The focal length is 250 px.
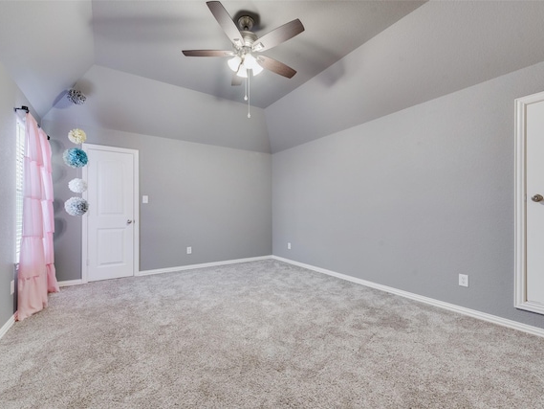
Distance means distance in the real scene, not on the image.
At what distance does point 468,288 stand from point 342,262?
1.60 m

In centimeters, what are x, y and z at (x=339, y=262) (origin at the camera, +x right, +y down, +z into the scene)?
(106, 92, 405)

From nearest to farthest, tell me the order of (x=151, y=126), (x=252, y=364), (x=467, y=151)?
(x=252, y=364), (x=467, y=151), (x=151, y=126)

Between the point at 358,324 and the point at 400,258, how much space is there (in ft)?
4.16

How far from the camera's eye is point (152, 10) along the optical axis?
2.22 m

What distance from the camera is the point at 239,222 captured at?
16.8ft

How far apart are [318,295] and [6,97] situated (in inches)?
148

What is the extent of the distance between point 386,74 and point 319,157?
1695mm

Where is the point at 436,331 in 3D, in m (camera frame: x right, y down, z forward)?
(1.44, 1.12, 2.30)

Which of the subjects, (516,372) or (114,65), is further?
(114,65)

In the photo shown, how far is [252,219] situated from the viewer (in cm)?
529

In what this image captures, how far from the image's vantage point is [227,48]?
2.82m

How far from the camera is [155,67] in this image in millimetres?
3146

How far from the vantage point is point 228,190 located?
5000 mm

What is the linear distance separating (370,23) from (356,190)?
2065mm

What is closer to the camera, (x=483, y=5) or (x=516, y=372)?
(x=516, y=372)

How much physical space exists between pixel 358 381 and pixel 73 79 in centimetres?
426

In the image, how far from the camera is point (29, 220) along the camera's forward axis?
2.40 metres

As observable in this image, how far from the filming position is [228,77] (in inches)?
134

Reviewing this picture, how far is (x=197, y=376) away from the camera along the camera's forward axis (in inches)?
63.3

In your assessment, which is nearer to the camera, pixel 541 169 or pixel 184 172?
pixel 541 169

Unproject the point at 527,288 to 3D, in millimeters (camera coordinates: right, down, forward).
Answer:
(2260, 749, 2353)

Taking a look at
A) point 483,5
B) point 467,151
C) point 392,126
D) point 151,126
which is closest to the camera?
point 483,5
